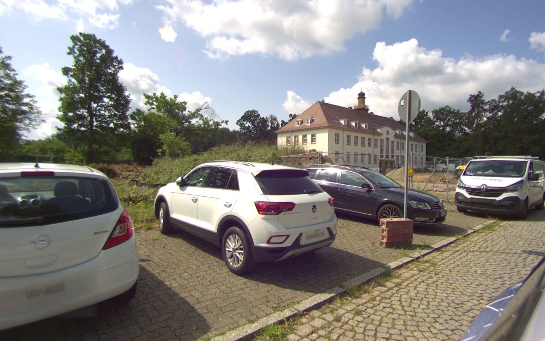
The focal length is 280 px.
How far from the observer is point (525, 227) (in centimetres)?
737

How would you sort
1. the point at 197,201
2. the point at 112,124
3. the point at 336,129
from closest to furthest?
1. the point at 197,201
2. the point at 112,124
3. the point at 336,129

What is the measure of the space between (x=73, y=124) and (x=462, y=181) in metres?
56.9

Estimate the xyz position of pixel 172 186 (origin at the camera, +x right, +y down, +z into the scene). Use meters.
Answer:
(-1.94, 0.37, 5.70)

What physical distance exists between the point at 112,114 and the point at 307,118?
39.5 m

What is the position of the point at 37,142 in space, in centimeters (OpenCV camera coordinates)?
(-3880, -401, 4728)

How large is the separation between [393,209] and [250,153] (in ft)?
47.1

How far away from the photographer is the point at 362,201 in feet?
24.7

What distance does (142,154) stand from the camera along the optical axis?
1931 inches

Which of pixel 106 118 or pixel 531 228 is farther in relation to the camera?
pixel 106 118

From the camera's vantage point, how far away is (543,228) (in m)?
7.16

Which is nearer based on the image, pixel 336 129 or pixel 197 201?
pixel 197 201

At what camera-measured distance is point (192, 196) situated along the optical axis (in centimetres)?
500

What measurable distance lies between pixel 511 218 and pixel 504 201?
28.5 inches

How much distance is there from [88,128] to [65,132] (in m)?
3.30

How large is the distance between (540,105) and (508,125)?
7939 mm

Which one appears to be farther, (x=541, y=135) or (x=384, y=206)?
(x=541, y=135)

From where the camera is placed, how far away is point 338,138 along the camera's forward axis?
201ft

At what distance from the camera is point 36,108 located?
36819 mm

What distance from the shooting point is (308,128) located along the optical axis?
62399mm

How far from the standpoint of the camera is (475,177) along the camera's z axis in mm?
9622

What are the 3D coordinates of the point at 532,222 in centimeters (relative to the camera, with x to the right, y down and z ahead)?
(755, 151, 807)

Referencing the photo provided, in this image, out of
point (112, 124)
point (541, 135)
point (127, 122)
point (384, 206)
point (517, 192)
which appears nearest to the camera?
point (384, 206)
